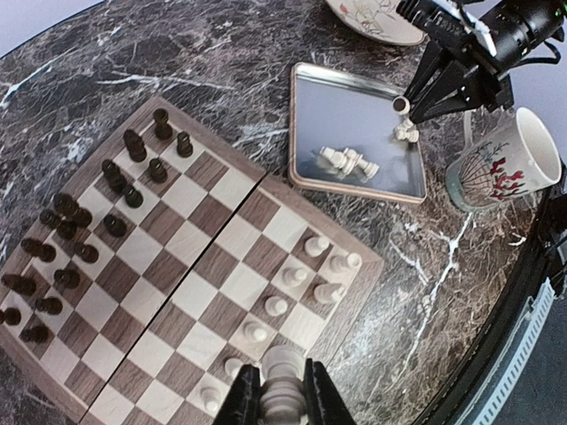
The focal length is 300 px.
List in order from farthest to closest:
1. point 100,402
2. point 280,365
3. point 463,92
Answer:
point 463,92
point 100,402
point 280,365

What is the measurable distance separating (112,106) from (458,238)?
0.445 metres

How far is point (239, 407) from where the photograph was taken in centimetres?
6.6

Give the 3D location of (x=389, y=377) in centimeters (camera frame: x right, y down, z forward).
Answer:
(11.2, 17.1, 27.3)

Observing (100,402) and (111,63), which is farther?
(111,63)

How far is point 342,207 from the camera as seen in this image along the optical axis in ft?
1.043

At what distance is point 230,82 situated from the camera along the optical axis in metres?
0.334

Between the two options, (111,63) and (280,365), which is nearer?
(280,365)

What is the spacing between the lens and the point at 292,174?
301 mm

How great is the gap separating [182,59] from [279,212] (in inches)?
9.15

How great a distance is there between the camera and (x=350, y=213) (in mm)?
318

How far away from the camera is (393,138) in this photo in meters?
0.368

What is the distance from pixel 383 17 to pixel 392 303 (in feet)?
1.546

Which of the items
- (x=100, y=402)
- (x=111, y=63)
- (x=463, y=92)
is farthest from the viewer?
(x=111, y=63)

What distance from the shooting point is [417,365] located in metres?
0.283

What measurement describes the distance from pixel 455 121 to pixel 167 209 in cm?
43.2

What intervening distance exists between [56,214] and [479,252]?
1.538ft

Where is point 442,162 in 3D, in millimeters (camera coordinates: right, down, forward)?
(219, -68, 378)

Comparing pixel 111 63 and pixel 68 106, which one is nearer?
pixel 68 106

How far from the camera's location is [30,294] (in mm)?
191

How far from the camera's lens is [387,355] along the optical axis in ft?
0.917

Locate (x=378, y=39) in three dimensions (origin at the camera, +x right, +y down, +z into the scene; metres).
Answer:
(0.146, -0.264, 0.399)

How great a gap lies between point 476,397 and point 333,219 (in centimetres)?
30.1
